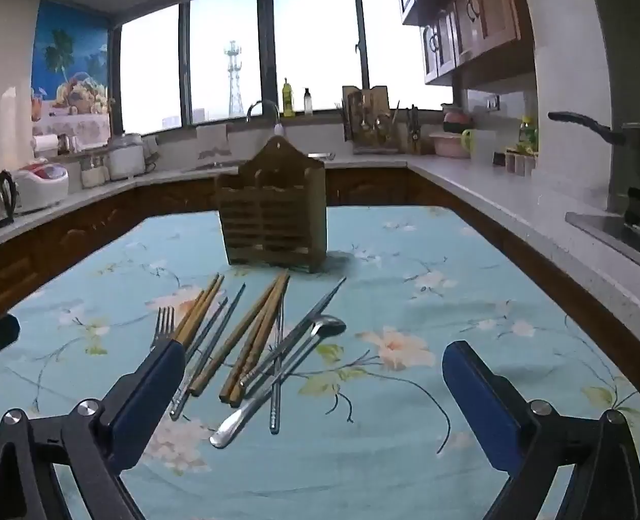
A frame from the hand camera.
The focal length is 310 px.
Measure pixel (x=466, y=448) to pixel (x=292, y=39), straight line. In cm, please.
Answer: That's roughly 213.5 centimetres.
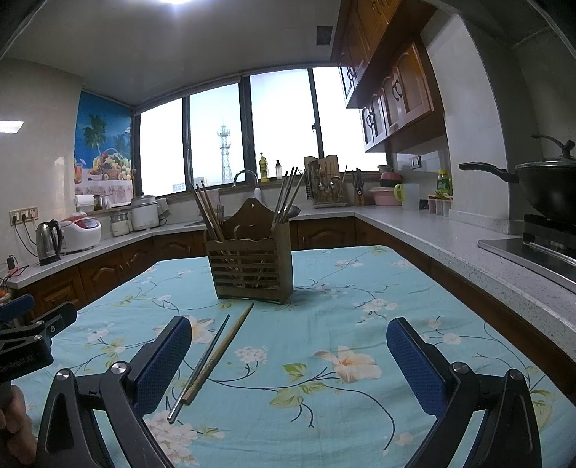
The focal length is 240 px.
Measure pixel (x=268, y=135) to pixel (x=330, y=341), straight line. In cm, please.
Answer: That's roughly 192.0 centimetres.
